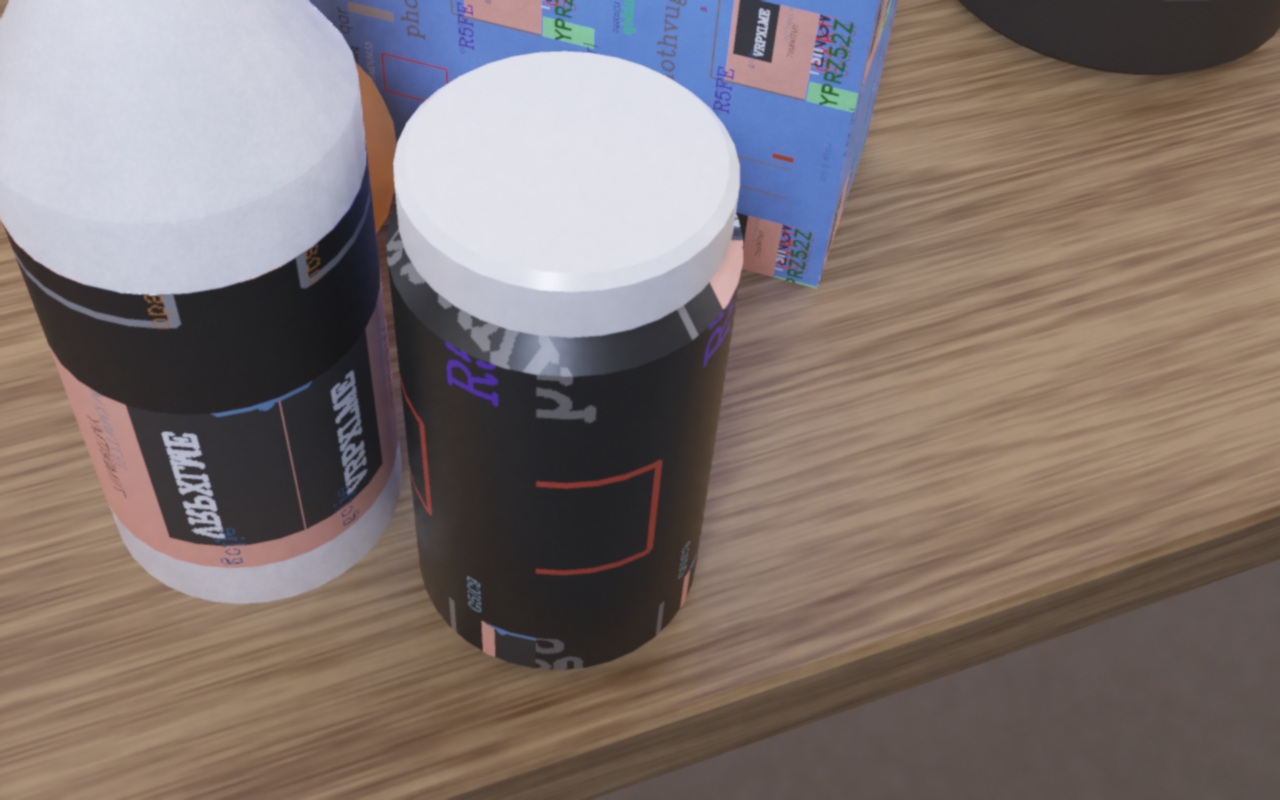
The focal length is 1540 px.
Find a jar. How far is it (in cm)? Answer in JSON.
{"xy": [562, 348], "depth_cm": 25.5}
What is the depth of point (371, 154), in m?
0.38
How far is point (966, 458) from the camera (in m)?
0.38
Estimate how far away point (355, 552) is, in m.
0.35
